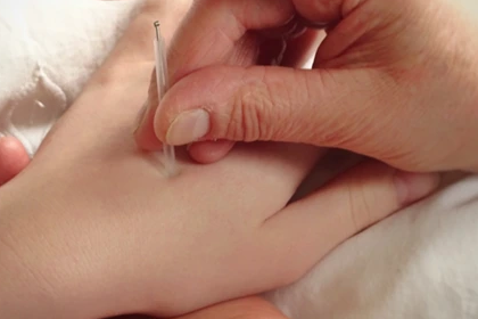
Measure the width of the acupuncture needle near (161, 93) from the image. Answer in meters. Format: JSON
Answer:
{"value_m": 0.003}
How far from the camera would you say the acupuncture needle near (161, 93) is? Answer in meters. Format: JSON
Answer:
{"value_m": 0.319}
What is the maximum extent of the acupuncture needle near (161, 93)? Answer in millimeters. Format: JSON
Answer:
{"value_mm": 52}
